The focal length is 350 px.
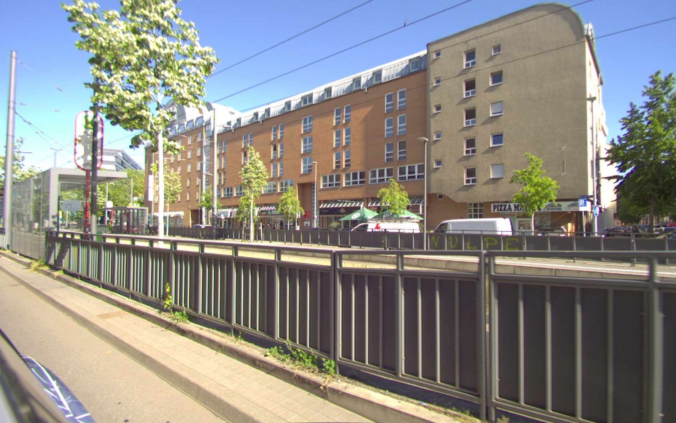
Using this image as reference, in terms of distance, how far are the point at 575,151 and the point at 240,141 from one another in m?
47.2

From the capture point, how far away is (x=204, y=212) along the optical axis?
66750 mm

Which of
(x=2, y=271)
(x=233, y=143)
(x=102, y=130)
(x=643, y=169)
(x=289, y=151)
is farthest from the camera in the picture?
(x=233, y=143)

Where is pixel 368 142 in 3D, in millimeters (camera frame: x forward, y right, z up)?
(41422, 4183, 7772)

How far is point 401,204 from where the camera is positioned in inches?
1235

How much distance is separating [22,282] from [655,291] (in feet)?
47.0

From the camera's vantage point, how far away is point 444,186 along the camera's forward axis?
34.3 metres

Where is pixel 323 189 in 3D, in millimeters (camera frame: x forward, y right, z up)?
(46346, -1304, 2659)

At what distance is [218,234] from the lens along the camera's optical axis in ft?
85.2

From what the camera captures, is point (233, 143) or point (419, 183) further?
point (233, 143)

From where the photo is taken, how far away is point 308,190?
4960cm

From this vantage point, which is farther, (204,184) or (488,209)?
(204,184)

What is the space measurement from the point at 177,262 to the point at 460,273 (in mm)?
10169

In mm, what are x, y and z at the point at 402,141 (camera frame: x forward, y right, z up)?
(38507, 7623, 7375)

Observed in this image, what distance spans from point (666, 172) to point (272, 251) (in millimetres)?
31313

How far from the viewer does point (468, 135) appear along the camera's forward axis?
32.9 metres

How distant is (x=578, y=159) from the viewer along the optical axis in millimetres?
27282

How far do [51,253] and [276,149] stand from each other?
147 feet

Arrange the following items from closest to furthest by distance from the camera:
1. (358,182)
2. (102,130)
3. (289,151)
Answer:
(102,130) < (358,182) < (289,151)

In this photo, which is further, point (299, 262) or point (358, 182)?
point (358, 182)

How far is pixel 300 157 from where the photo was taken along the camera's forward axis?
49.1 metres

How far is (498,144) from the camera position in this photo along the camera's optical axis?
31323 mm

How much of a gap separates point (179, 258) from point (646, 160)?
1443 inches
